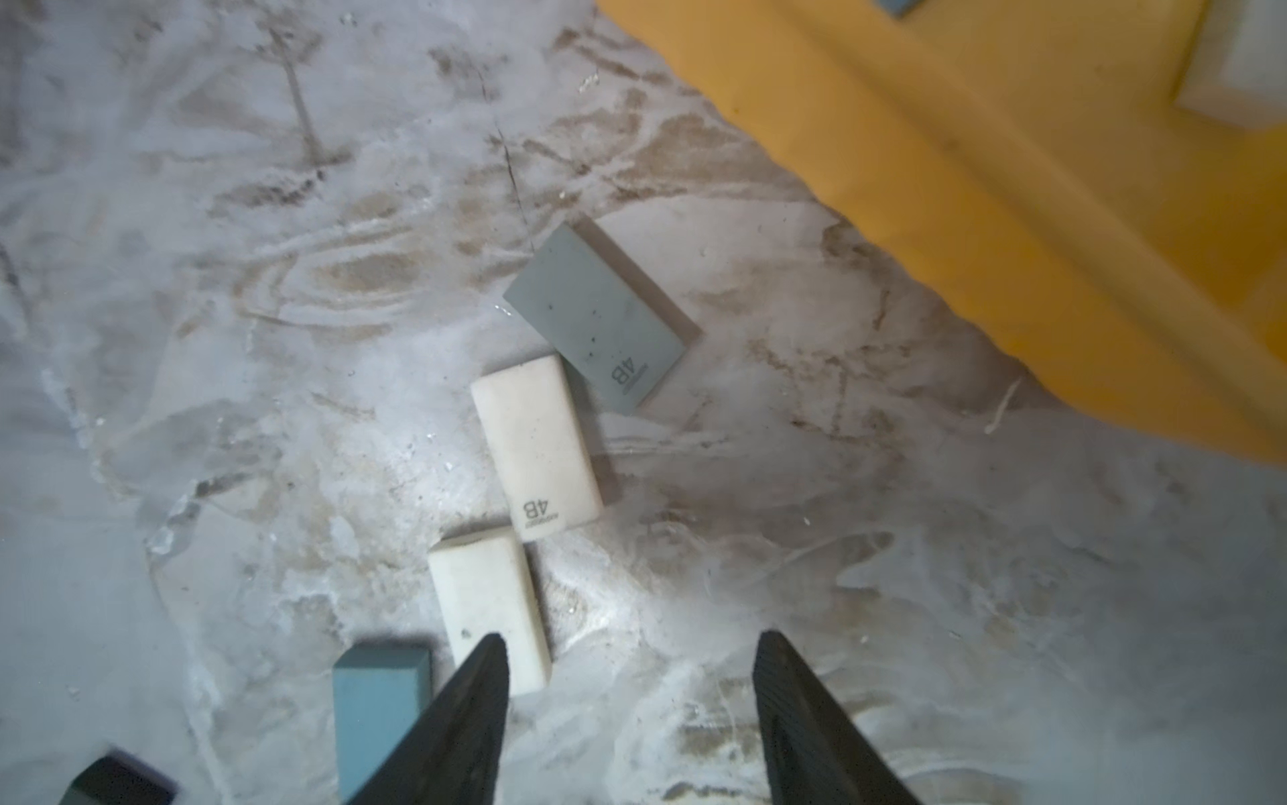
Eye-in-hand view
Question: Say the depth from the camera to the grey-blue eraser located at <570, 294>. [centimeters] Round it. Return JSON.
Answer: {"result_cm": 12}

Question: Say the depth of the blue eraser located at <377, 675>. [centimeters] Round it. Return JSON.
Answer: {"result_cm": 13}

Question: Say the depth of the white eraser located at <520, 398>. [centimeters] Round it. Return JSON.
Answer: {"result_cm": 12}

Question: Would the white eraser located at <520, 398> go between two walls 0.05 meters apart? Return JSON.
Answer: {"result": true}

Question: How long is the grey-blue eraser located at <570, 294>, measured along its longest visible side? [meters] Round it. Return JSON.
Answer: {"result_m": 0.04}

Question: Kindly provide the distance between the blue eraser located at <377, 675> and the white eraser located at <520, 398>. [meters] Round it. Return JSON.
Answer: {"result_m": 0.09}

